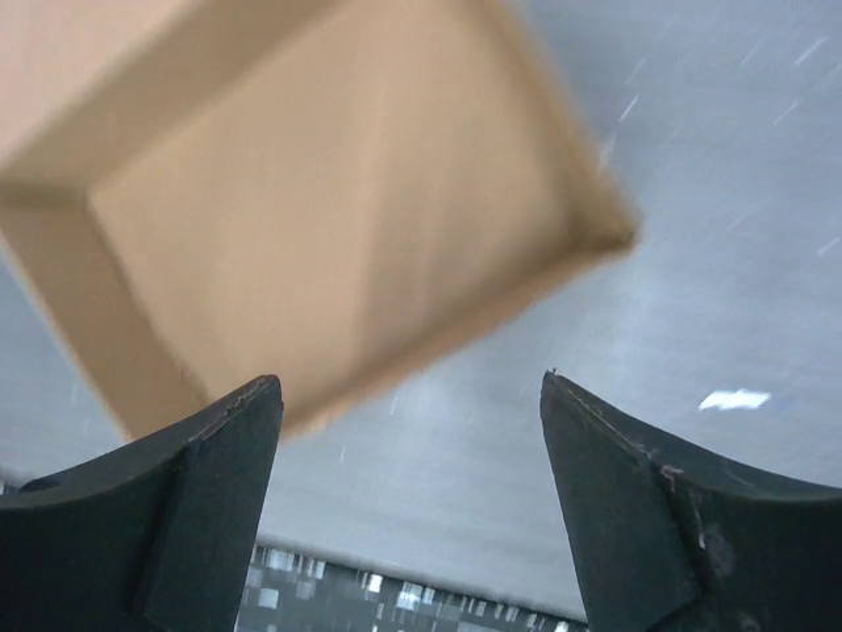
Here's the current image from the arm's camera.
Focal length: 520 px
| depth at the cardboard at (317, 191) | 28.6 cm |
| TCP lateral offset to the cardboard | left 5.1 cm |
